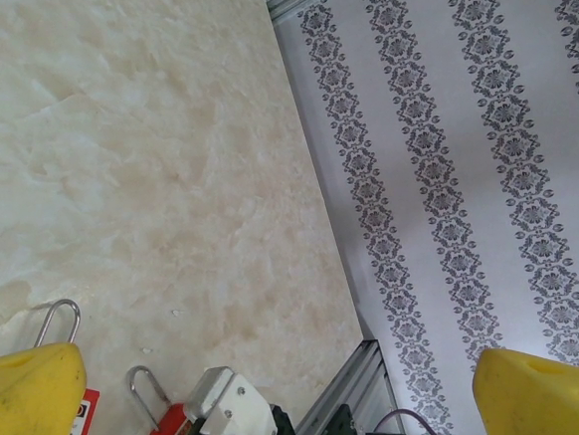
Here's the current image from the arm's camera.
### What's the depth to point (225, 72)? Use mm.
I'd estimate 594 millimeters.

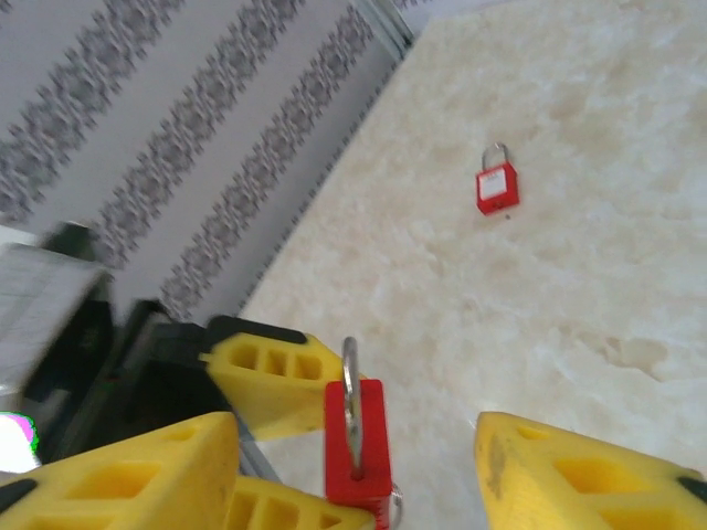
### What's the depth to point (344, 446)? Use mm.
I'd estimate 138 millimeters.

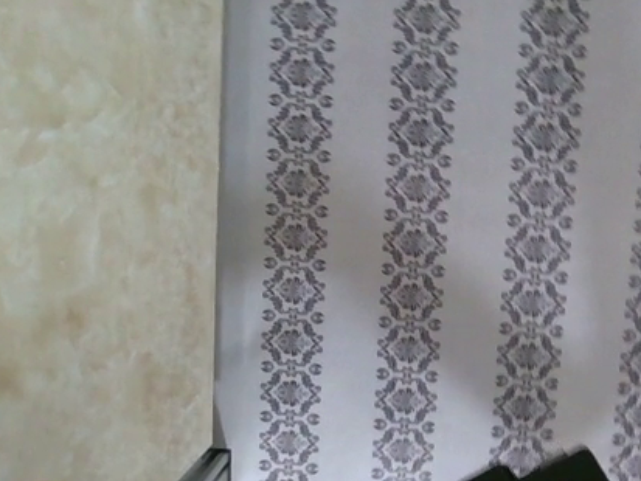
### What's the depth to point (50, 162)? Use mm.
I'd estimate 347 millimeters.

